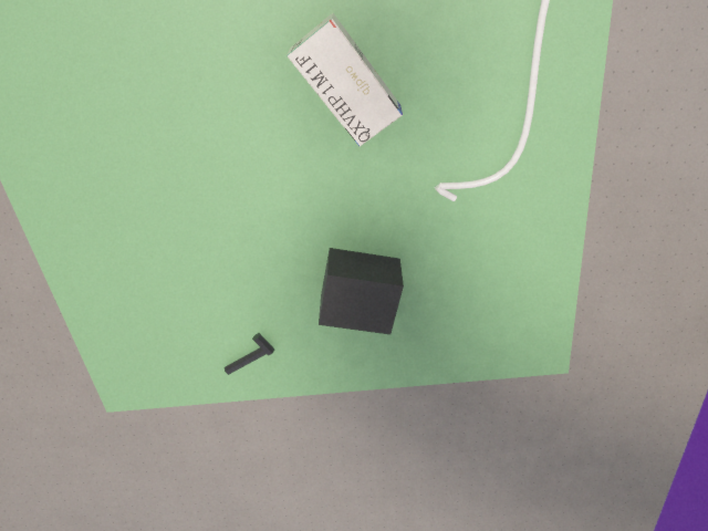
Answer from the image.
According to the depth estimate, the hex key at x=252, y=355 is 0.47 metres from the camera.
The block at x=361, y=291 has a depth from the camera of 0.40 metres.
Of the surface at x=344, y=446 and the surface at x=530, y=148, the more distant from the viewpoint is the surface at x=344, y=446.
